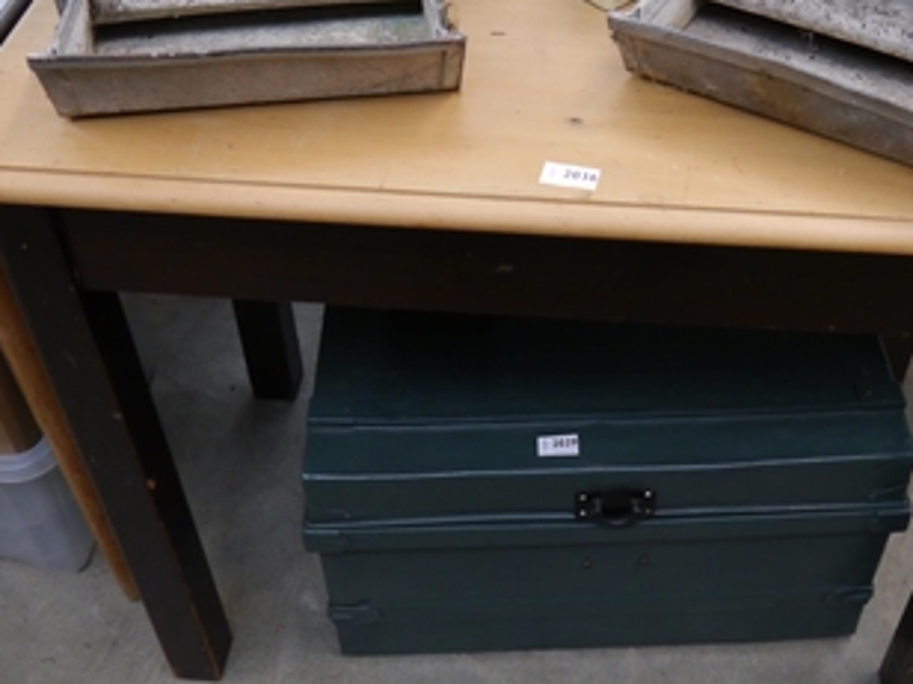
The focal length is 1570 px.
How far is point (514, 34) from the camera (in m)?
1.390
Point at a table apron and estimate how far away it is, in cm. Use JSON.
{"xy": [564, 273], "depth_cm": 128.4}
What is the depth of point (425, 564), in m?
1.625
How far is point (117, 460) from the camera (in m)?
1.460
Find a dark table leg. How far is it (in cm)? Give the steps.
Position in the image: (114, 439)
Edge pixels: (19, 208), (214, 676)
Size in the image = √((214 - 19)² + (676 - 208)²) = 507 px
Real size ≈ 46.7 cm
Depth = focal length × real size / size in the image = 1570 × 46.7 / 507 = 144.6 cm
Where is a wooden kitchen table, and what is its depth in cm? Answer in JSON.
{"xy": [567, 244], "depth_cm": 126.7}
